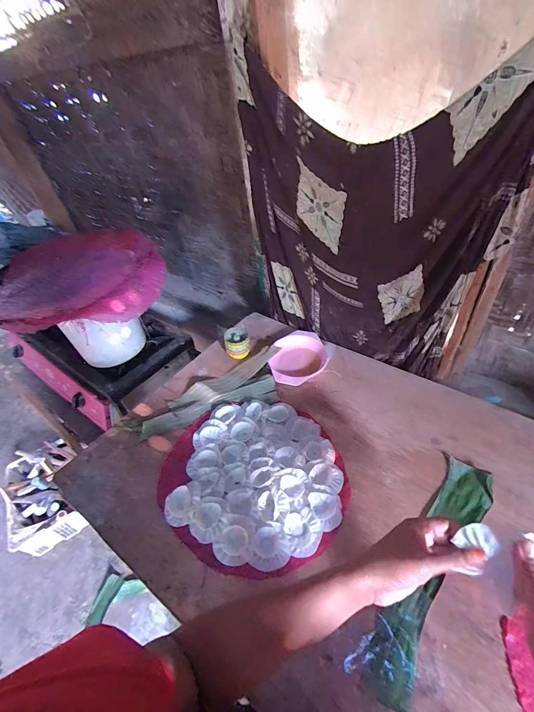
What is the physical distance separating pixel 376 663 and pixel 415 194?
69.9cm

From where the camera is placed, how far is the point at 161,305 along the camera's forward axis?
1.146 meters

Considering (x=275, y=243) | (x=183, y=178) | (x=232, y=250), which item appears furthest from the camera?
(x=232, y=250)

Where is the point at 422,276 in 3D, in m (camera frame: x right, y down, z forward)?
(0.307, -0.156, 0.647)

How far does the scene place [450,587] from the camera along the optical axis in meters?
0.466

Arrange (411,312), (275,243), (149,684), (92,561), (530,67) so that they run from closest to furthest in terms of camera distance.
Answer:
(149,684)
(530,67)
(411,312)
(275,243)
(92,561)

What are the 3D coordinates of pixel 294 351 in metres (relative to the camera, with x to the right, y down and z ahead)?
(0.070, -0.012, 0.835)

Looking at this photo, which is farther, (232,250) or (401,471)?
(232,250)

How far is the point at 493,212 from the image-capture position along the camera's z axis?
51.9cm

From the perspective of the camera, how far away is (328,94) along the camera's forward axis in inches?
29.62

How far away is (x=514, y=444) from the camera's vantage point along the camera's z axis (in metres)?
0.624

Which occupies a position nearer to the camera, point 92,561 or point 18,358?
point 18,358

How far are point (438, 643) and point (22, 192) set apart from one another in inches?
102.07

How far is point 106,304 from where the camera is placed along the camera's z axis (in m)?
0.745

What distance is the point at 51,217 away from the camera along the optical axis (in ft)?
5.873

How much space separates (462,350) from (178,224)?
1.007m

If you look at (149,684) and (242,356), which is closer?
(149,684)

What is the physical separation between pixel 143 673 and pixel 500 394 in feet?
2.838

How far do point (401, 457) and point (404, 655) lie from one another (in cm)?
28.8

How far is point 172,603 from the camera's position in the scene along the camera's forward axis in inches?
19.40

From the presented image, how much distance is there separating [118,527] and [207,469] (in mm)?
178

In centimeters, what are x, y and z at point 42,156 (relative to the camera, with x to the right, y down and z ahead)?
(-111.3, -99.1, 163.2)

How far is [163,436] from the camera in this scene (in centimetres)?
69.8
